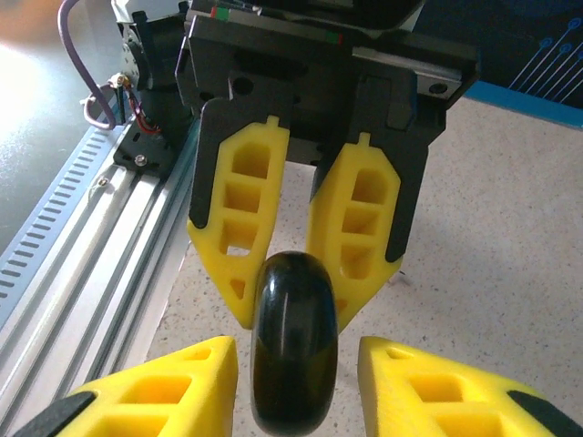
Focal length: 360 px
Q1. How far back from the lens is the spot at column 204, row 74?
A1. 11.6 cm

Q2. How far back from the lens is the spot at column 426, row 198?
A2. 50.2 cm

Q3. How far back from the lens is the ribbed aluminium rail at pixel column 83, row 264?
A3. 36.7 cm

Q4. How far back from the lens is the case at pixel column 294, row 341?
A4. 7.9 cm

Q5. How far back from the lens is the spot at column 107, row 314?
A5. 34.7 cm

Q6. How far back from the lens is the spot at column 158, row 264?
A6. 38.6 cm

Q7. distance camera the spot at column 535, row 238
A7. 50.0 cm

